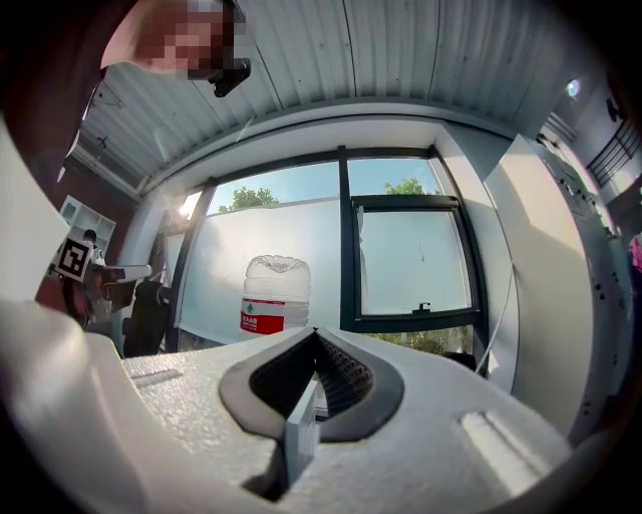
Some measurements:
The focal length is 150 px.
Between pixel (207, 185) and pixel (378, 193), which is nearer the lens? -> Pixel (378, 193)
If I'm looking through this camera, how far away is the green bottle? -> I can't find the green bottle in this picture.
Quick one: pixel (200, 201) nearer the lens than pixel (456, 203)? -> No
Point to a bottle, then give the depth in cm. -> (276, 294), 43.2cm
